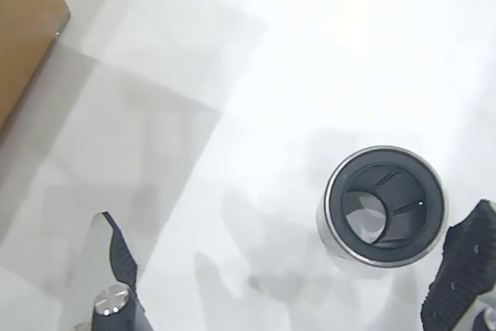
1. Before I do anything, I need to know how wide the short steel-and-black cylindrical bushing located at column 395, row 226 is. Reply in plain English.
Around 2.0 in, I'd say.
